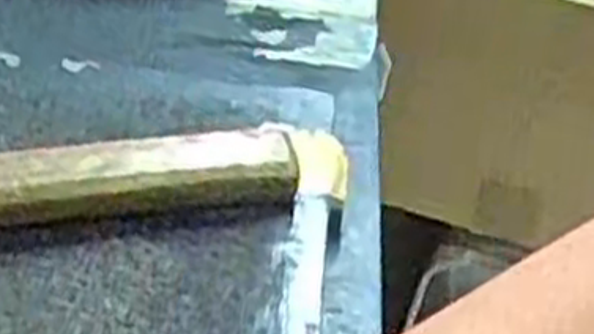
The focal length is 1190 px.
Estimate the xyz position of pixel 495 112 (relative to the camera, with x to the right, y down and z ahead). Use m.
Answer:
(0.147, -0.040, 0.892)

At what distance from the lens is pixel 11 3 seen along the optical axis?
598 mm

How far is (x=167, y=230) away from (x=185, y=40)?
160 millimetres

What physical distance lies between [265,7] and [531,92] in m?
0.302

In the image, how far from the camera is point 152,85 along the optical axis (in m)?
0.556

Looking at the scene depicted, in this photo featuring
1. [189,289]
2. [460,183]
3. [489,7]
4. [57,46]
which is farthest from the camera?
[460,183]

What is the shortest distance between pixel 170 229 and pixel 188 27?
0.170m

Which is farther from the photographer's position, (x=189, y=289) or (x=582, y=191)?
(x=582, y=191)

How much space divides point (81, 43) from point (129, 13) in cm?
5.3

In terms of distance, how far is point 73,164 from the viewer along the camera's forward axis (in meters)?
0.476

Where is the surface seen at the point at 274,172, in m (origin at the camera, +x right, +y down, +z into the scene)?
(-0.009, 0.002, 0.495)

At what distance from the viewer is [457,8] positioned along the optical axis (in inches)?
33.31

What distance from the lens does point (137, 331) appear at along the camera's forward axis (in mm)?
454

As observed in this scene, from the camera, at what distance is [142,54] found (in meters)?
0.582

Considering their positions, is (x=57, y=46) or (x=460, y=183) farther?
(x=460, y=183)

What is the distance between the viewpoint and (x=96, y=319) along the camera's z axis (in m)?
0.457

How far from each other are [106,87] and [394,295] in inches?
21.90

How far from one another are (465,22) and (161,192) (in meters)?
0.429

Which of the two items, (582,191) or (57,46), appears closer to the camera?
(57,46)

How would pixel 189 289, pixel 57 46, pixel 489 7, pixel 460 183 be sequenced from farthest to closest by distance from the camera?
pixel 460 183, pixel 489 7, pixel 57 46, pixel 189 289

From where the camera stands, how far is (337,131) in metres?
0.557

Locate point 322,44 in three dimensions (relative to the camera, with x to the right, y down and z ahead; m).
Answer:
(0.013, -0.065, 0.632)

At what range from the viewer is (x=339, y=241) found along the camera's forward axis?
0.520 m
